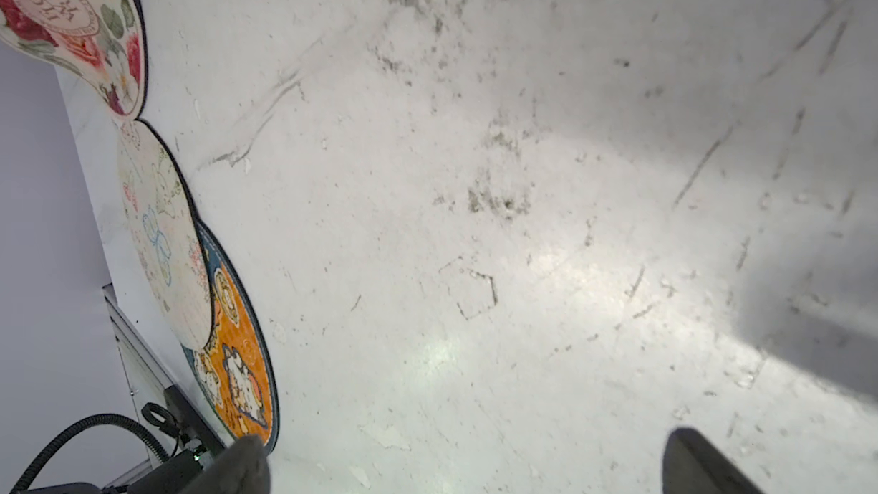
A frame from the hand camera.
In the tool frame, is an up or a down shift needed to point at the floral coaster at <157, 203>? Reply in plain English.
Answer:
In the end effector's frame, pointing straight at the floral coaster at <157, 203> requires the gripper to move down.
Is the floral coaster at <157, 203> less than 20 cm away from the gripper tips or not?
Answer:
Nope.
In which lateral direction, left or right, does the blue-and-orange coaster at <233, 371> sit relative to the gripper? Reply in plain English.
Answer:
Relative to the gripper, the blue-and-orange coaster at <233, 371> is on the left.
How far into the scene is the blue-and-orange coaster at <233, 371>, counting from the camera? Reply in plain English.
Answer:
By my estimate, the blue-and-orange coaster at <233, 371> is 34.3 cm from the camera.
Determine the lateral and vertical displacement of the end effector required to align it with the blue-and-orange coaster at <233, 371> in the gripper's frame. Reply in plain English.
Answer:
To line the gripper up with the blue-and-orange coaster at <233, 371> in its own frame, it should move 16.4 cm left and 17.5 cm down.
